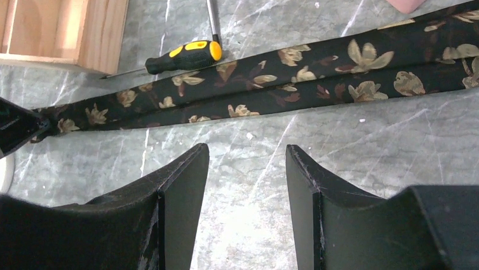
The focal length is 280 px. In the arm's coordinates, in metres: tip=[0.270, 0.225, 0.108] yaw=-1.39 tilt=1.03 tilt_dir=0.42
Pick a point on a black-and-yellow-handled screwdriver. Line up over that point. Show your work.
Black-and-yellow-handled screwdriver: at (195, 56)
Where the gripper would land: (292, 149)
Offset right in the picture: about -0.083 m
Offset up in the picture: about 0.084 m
Picture right, in the arm's axes = (cos(yaw), sin(yaw)) = (cos(-1.39), sin(-1.39)) = (0.180, -0.984)
Picture up, in the arm's axes = (-sin(yaw), cos(yaw)) = (0.984, 0.180)
Move = offset right * picture right + offset up * picture up = -0.083 * (0.180, -0.984) + 0.084 * (0.984, 0.180) = (0.068, 0.097) m
Target = tip + move = (0.270, 0.225) + (0.068, 0.097) = (0.338, 0.322) m
Length of the move = sqrt(0.068^2 + 0.097^2) = 0.118 m
Lined up to begin with (within 0.02 m)? 0.118 >= 0.02, so no
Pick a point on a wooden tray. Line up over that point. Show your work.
Wooden tray: at (54, 5)
Where the gripper would land: (292, 149)
Offset right in the picture: about -0.300 m
Offset up in the picture: about 0.179 m
Picture right, in the arm's axes = (cos(yaw), sin(yaw)) = (cos(-1.39), sin(-1.39)) = (0.180, -0.984)
Picture up, in the arm's axes = (-sin(yaw), cos(yaw)) = (0.984, 0.180)
Move = offset right * picture right + offset up * picture up = -0.300 * (0.180, -0.984) + 0.179 * (0.984, 0.180) = (0.122, 0.327) m
Target = tip + move = (0.270, 0.225) + (0.122, 0.327) = (0.392, 0.552) m
Length of the move = sqrt(0.122^2 + 0.327^2) = 0.349 m
Lined up to begin with (within 0.02 m)? 0.349 >= 0.02, so no
